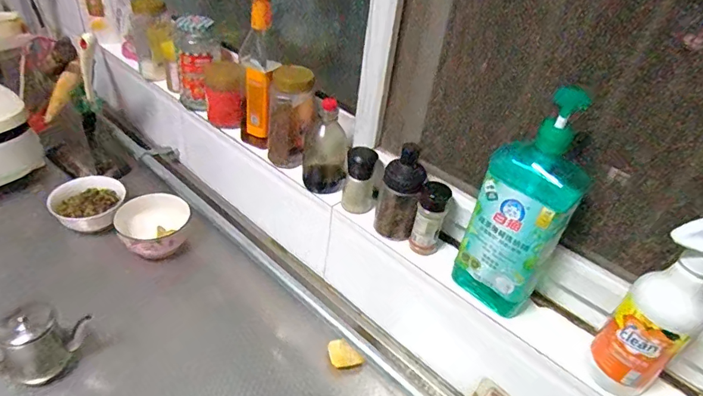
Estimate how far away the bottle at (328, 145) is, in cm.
69.3
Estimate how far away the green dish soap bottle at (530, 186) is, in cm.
50.8
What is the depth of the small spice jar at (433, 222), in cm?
61.9
